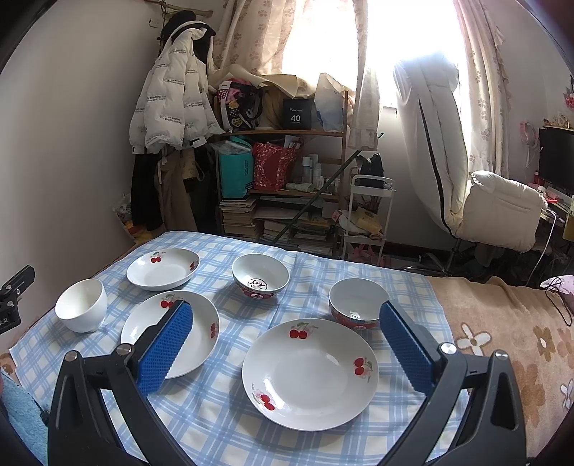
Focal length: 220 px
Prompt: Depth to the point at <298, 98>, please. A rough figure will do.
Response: 0.95 meters

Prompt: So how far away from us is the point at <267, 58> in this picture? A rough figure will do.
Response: 1.05 meters

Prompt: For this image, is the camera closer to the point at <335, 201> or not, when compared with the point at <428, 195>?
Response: no

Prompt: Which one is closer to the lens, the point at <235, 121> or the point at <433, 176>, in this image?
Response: the point at <433, 176>

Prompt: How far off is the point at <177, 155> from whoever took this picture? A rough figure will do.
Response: 1.08 meters

